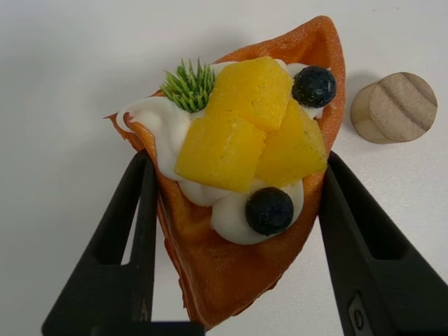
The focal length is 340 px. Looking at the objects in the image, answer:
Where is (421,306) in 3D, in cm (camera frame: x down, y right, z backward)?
(2.9, 4.1, -7.1)

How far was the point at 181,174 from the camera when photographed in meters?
0.11

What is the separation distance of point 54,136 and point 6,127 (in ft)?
0.09

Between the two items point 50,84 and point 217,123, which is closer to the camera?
point 217,123

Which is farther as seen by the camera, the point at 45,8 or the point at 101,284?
the point at 45,8

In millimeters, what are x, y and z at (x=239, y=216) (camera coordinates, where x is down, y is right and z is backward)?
(15, 5, -105)

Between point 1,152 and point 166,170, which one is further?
point 1,152

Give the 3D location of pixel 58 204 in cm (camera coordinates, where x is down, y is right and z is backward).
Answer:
(1.9, -8.6, -17.3)

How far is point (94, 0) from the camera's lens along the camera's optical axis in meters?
0.17

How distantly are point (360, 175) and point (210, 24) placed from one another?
0.11m

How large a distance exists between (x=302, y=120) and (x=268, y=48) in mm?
42

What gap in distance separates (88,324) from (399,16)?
0.647ft

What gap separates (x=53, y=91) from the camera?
173mm

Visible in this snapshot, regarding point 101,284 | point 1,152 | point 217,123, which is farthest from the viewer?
point 1,152

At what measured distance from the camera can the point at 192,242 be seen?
114 mm

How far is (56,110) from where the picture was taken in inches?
6.82

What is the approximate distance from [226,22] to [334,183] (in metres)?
0.11

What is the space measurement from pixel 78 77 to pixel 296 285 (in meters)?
0.16

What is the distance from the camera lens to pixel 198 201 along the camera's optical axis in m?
0.11

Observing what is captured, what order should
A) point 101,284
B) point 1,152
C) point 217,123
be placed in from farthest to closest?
point 1,152
point 217,123
point 101,284

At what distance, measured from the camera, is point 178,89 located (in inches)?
4.43

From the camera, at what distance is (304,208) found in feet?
0.37

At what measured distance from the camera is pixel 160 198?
0.395ft
